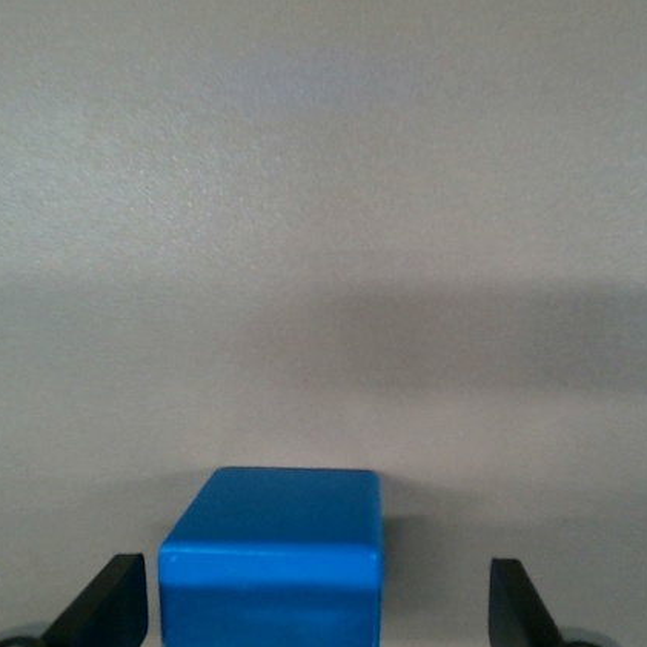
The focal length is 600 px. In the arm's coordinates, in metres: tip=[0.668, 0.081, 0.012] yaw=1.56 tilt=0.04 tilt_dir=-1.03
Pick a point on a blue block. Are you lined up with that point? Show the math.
Blue block: pixel (272, 561)
Going straight down, the gripper lands at: (324, 573)
Error right in the picture: about -0.007 m
Error up in the picture: about 0.022 m
Picture right, in the arm's axes = (cos(yaw), sin(yaw)) = (cos(1.56), sin(1.56)) = (0.011, 1.000)
Picture up, in the arm's axes = (-sin(yaw), cos(yaw)) = (-1.000, 0.011)
Move = error right * picture right + error up * picture up = -0.007 * (0.011, 1.000) + 0.022 * (-1.000, 0.011) = (-0.022, -0.007) m
Goal = tip + move = (0.668, 0.081) + (-0.022, -0.007) = (0.646, 0.074) m
Distance to move = sqrt((-0.022)^2 + (-0.007)^2) = 0.023 m
Lined up (within 0.02 m)? 0.023 >= 0.02, so no
